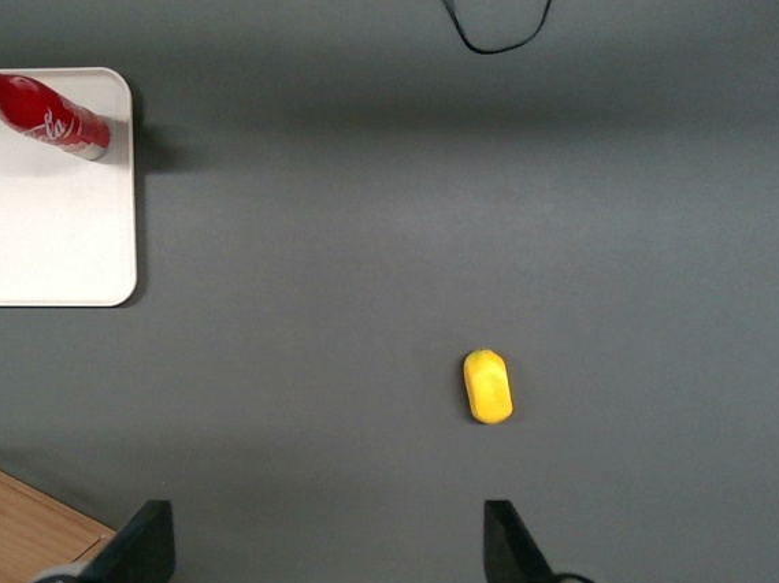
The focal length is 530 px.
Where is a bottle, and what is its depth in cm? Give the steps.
Position in the image: (28, 106)
Opposite edges: (14, 129), (37, 82)
Size in the image = √((37 - 14)² + (129 - 82)²) = 52 px
Real size ≈ 4.9 cm
Depth = focal length · real size / size in the image = 530 · 4.9 / 52 = 49.9 cm
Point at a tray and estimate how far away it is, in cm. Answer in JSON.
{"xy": [22, 222], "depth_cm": 61.0}
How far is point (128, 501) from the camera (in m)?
0.630
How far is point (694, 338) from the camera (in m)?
0.584
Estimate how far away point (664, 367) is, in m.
0.588
